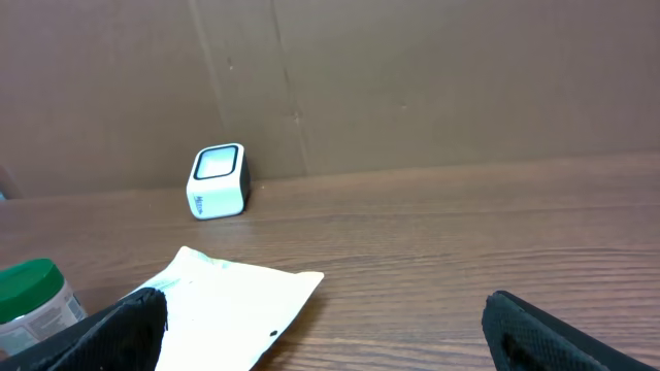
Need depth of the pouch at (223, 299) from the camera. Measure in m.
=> It's 0.346 meters away.
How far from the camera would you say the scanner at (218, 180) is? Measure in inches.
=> Around 21.4 inches.
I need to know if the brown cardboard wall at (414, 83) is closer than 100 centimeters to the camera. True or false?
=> True
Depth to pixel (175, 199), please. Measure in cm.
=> It's roughly 66.4 centimeters from the lens.
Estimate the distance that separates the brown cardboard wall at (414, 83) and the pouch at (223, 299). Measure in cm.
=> Estimated: 44.2 centimeters.
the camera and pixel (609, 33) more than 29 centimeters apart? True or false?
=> True
